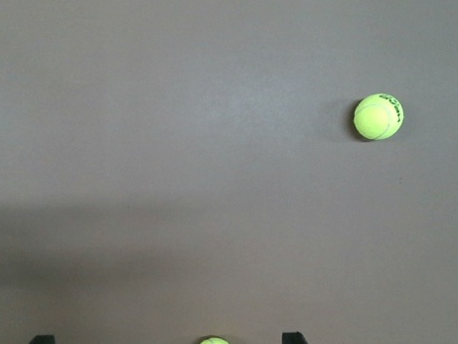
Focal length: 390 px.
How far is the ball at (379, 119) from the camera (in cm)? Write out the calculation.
Real size ≈ 6.6 cm
Endpoints: (379, 93), (379, 139)
Size in pixels = 139 - 93 = 46 px
Depth = focal length · real size / size in pixels = 390 · 6.6 / 46 = 56.0 cm
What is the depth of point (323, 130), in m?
0.60
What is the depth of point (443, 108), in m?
0.60
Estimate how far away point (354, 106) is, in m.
0.60
